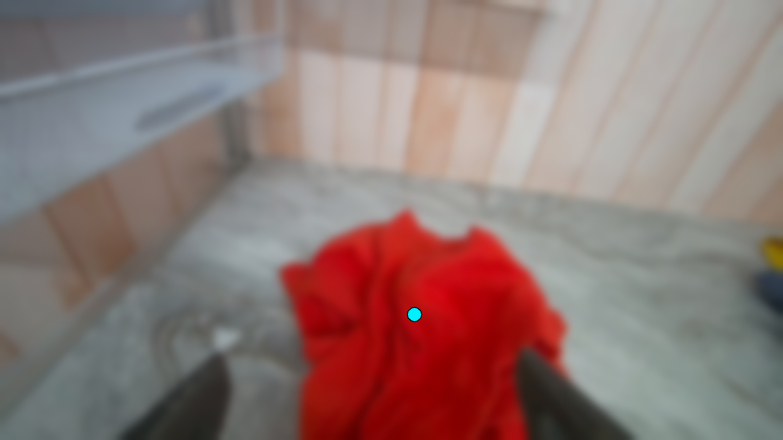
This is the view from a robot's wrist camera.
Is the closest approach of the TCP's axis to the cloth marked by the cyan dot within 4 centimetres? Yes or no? No
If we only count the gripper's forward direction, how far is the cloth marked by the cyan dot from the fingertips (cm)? 6 centimetres
